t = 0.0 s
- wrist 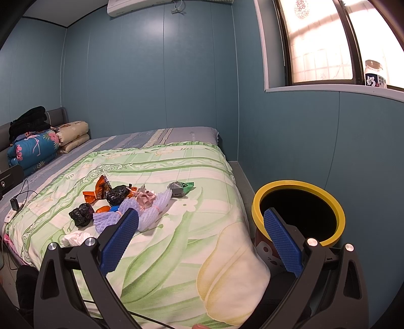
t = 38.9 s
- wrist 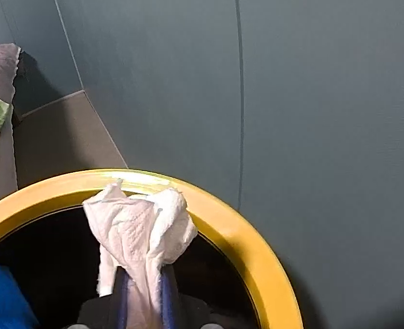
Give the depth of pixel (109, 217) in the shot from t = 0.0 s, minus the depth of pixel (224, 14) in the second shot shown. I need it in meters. 0.08 metres.
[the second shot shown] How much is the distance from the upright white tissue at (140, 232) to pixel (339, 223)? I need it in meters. 0.14 metres.
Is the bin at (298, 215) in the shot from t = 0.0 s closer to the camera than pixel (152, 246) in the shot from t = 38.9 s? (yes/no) No.
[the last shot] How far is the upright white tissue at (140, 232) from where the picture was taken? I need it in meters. 0.11 metres.
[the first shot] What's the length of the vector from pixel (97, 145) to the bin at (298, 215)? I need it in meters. 1.78 metres.
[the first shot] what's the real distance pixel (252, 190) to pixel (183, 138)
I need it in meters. 0.77 metres.
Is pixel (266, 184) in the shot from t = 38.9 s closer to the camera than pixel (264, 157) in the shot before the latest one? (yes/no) Yes.
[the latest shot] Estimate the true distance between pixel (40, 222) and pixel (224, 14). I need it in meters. 0.21 metres.
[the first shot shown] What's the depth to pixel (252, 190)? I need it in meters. 1.33 metres.
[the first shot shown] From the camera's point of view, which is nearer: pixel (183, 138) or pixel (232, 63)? Pixel (183, 138).
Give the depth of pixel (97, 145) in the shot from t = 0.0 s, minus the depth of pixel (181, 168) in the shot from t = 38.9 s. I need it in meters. 0.91 metres.
